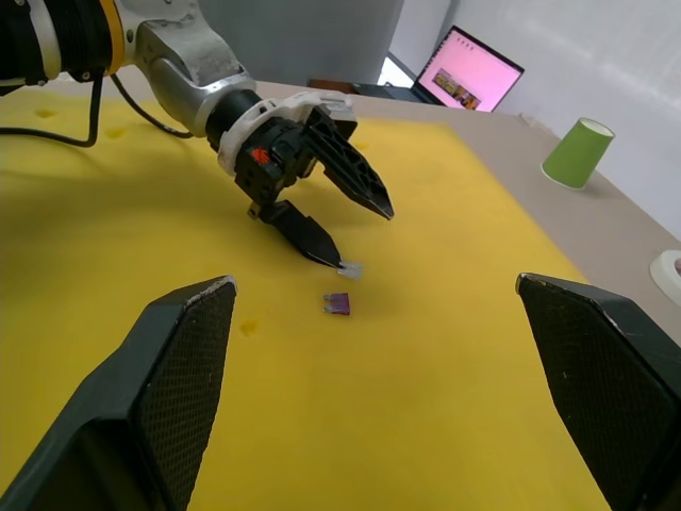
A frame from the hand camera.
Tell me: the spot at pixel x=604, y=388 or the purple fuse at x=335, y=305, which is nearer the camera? The spot at pixel x=604, y=388
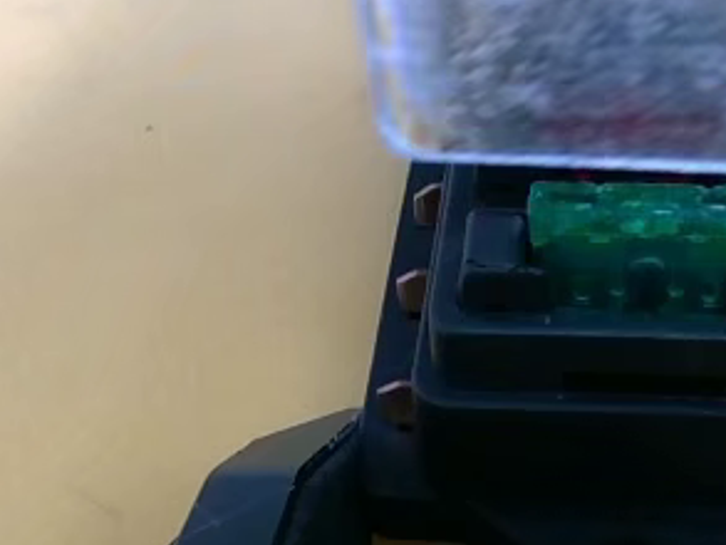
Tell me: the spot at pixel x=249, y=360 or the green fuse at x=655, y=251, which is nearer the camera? The green fuse at x=655, y=251
